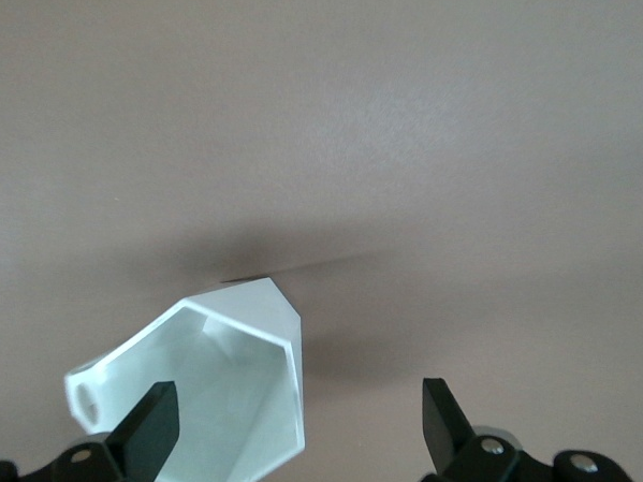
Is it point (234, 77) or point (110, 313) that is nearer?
point (234, 77)

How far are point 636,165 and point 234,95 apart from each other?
240 mm

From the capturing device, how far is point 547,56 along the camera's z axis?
233 millimetres

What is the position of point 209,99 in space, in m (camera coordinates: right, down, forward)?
(-0.065, -0.083, 0.243)

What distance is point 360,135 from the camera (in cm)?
24.3

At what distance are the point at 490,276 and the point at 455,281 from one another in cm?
2.1

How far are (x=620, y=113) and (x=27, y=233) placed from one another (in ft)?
1.193

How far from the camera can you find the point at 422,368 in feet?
0.860

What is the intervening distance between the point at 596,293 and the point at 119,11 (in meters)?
0.330

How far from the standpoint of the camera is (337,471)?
273mm

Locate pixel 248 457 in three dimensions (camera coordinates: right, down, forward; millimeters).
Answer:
(-33, 97, 187)

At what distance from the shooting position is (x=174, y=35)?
23.8 centimetres

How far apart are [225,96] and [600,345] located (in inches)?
10.86

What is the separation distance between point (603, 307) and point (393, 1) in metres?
0.223

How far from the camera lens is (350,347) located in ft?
0.857

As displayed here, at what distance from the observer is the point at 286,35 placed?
0.775 feet

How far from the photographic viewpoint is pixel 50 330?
265mm

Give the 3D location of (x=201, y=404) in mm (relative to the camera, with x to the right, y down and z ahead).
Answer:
(-62, 84, 216)

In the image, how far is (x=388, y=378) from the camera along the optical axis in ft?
0.865
